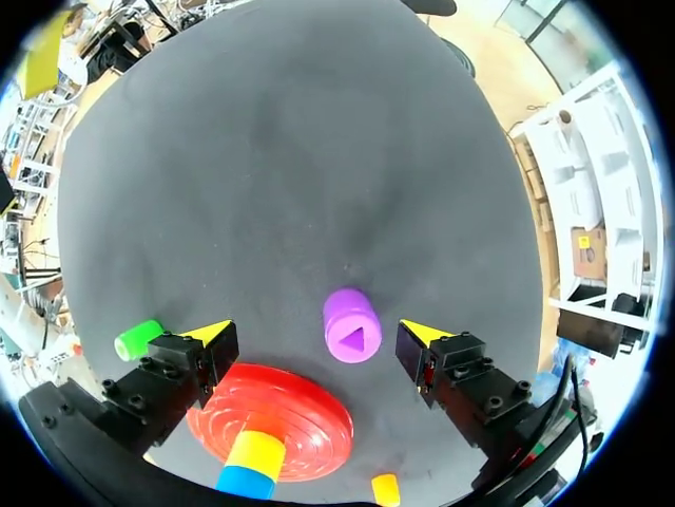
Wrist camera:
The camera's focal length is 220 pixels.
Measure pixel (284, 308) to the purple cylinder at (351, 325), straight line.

6.8 cm

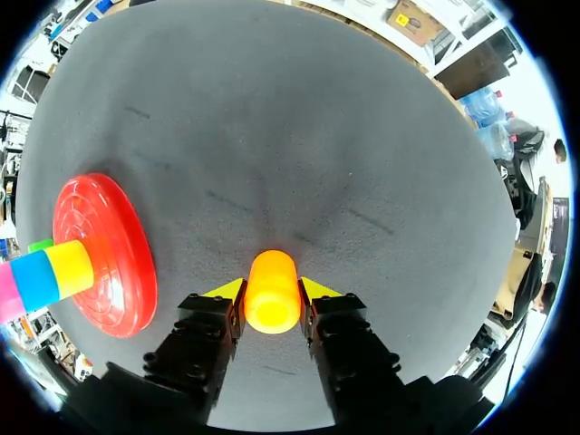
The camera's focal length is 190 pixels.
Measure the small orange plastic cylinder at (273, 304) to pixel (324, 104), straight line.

13.2 cm

